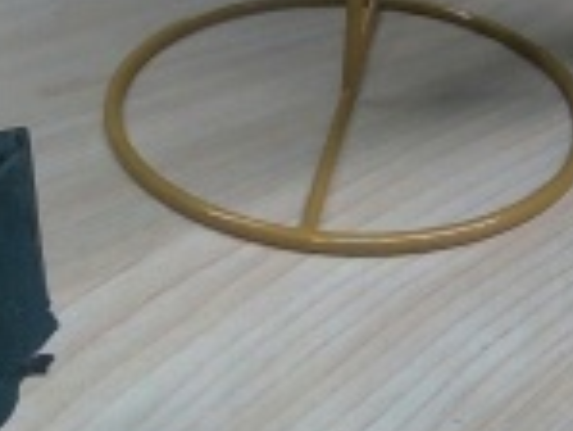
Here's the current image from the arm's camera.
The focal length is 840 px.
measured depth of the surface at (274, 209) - 23.4cm
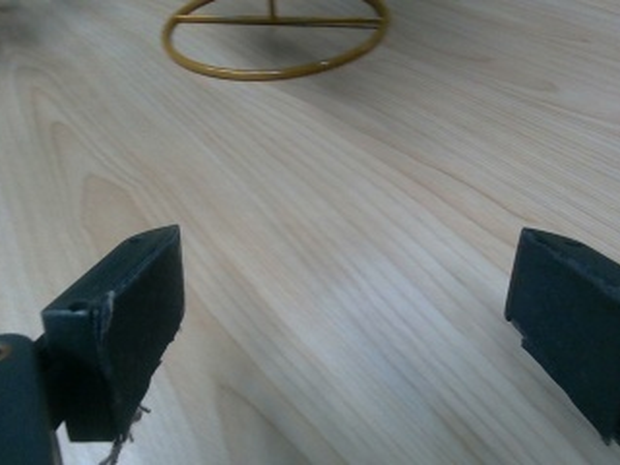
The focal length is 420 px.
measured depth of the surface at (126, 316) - 7.0cm
